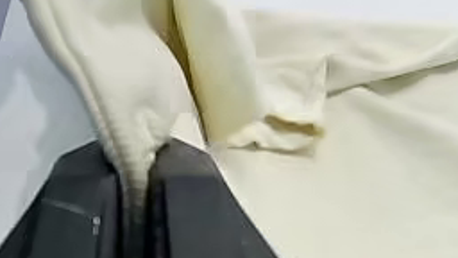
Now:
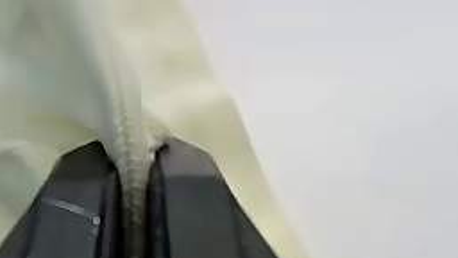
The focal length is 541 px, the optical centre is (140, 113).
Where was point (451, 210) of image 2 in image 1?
out of view
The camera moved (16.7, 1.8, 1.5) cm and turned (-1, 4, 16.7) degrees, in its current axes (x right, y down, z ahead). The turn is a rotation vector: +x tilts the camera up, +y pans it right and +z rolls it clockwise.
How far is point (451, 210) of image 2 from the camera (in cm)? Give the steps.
Same point in image 1: out of view, so can't triangulate
Depth ≈ 18.6 cm
